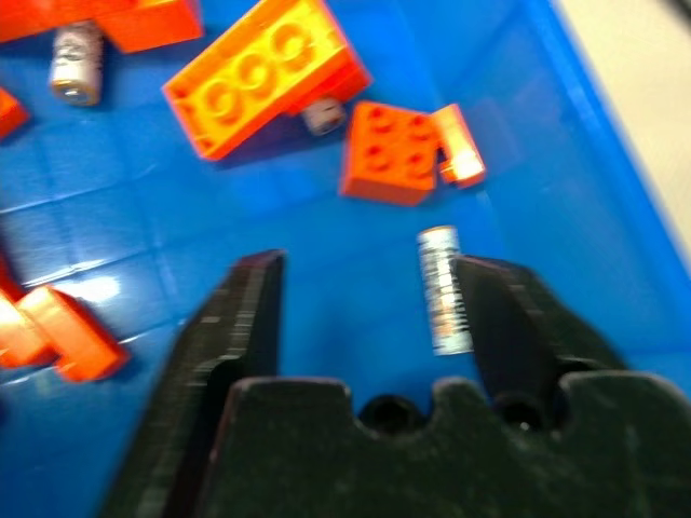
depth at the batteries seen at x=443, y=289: 15.3 centimetres
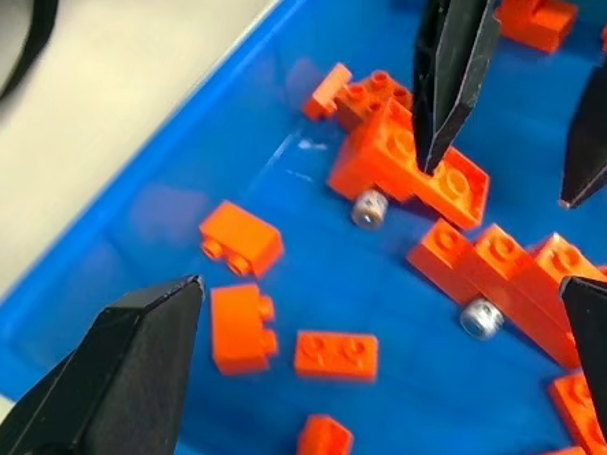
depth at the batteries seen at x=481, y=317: 19.5 centimetres
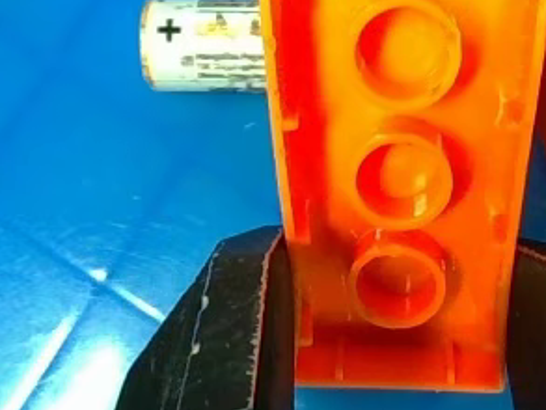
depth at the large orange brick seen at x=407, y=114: 9.3 centimetres
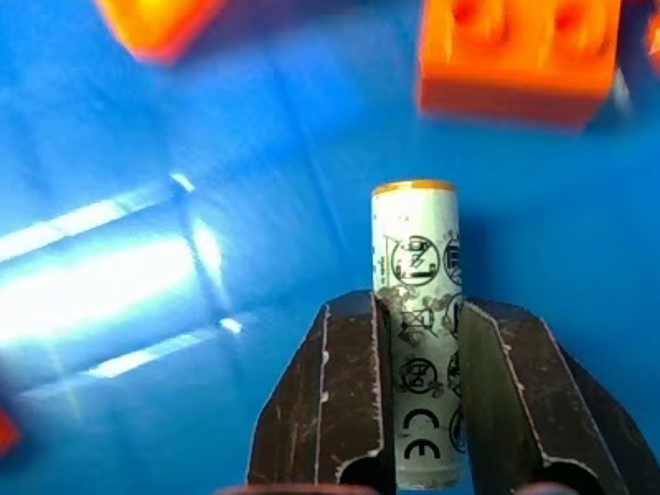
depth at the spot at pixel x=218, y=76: 13.2 centimetres
